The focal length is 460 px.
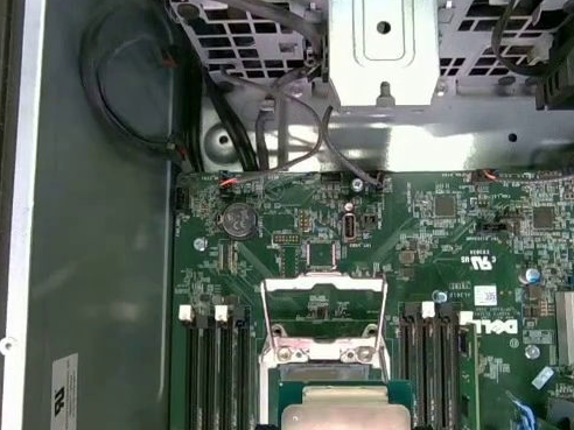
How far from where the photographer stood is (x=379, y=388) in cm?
15.9

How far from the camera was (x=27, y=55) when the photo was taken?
0.141 meters

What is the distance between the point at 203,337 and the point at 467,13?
22.1cm

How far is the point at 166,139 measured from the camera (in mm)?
245

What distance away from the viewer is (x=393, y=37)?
20.4 cm

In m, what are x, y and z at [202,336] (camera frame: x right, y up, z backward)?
(-0.049, -0.071, -0.270)

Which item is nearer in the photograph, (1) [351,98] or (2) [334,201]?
(1) [351,98]

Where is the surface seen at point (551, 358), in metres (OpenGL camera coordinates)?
(0.153, -0.083, -0.255)

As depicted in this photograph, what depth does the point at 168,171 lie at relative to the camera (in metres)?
0.281

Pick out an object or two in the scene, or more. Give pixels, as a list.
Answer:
- cpu cover [323, 286]

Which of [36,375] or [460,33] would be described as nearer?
[36,375]

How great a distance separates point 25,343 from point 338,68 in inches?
6.17

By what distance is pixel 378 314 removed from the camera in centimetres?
26.6

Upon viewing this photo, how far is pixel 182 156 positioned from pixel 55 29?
0.358ft

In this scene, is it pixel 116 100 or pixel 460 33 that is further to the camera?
pixel 460 33

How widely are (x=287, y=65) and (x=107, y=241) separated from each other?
148mm

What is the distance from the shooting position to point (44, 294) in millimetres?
158

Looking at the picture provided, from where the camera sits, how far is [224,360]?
26.6 centimetres
